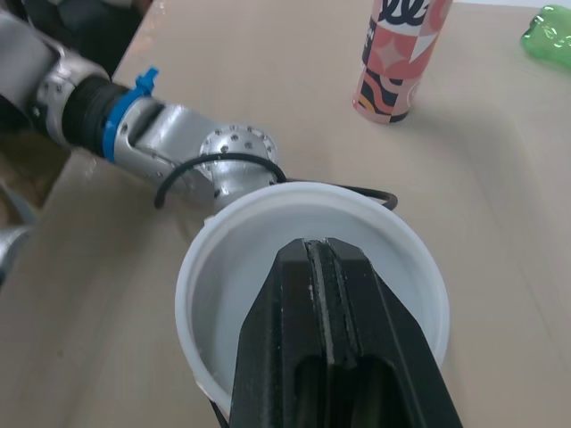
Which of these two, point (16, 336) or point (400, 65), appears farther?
point (400, 65)

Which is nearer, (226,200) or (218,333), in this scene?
(218,333)

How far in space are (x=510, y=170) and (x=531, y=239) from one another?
0.083m

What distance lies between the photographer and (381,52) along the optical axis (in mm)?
321

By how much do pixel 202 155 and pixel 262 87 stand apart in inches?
7.83

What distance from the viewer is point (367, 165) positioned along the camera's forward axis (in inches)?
12.93

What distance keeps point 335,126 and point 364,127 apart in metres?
0.031

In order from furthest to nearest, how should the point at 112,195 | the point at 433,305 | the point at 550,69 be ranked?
1. the point at 550,69
2. the point at 112,195
3. the point at 433,305

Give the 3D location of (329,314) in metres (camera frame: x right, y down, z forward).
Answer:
(0.007, 0.017, 0.061)

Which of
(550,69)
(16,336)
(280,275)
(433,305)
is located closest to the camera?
(280,275)

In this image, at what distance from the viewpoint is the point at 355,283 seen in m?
0.068

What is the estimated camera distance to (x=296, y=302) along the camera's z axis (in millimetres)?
63

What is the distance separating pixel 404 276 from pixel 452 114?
1.150 ft

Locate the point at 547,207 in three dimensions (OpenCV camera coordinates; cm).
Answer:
(23.8, -0.8, 31.5)

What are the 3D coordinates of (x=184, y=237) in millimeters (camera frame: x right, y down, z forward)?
(-79, 17, 269)

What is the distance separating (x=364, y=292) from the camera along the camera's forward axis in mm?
66

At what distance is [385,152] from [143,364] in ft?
0.892

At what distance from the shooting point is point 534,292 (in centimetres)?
26.1

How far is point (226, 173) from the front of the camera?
0.744 feet

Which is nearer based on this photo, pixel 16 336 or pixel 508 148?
pixel 16 336

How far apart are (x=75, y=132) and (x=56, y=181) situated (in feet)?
0.206

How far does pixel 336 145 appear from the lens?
13.43 inches

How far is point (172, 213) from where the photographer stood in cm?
28.0
